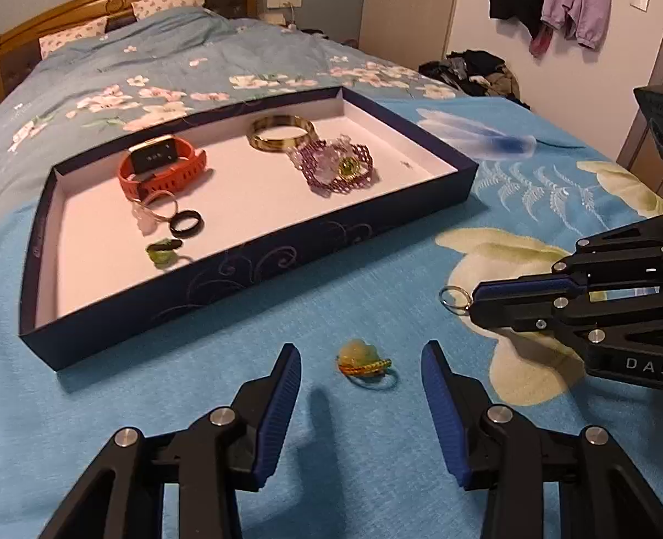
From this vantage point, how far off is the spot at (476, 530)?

approx. 9.3 centimetres

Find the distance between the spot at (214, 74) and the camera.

approx. 77.8 centimetres

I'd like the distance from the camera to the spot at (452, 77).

approx. 139.8 centimetres

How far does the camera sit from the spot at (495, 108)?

approx. 42.2 centimetres

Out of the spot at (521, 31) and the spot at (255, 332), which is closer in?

the spot at (255, 332)

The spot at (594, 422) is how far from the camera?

approx. 11.9 centimetres

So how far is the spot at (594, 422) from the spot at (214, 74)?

approx. 100.8 centimetres

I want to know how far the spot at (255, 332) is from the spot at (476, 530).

approx. 13.1 centimetres

